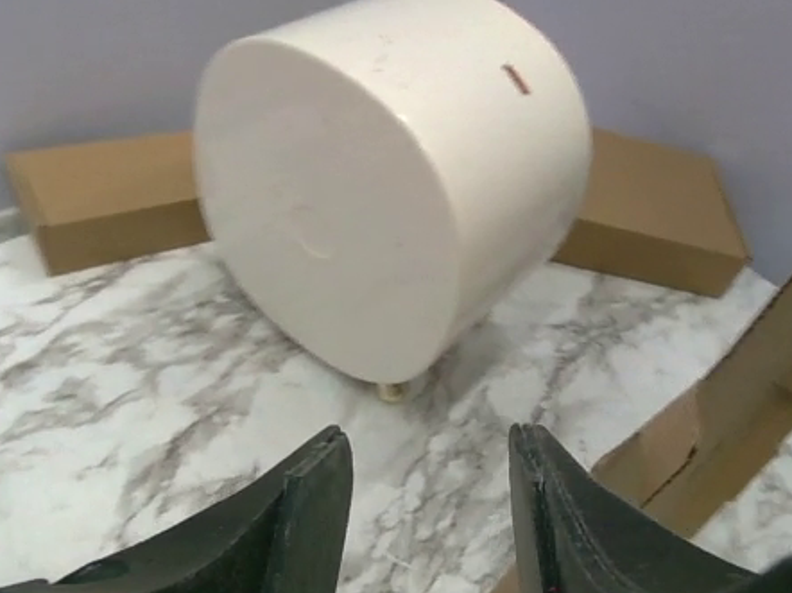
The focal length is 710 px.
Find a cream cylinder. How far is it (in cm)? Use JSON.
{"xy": [395, 138], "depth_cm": 37.8}
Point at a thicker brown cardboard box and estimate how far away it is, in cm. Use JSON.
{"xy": [104, 201], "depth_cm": 54.2}
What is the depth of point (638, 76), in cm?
84.7
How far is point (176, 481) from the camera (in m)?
0.464
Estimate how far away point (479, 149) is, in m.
0.401
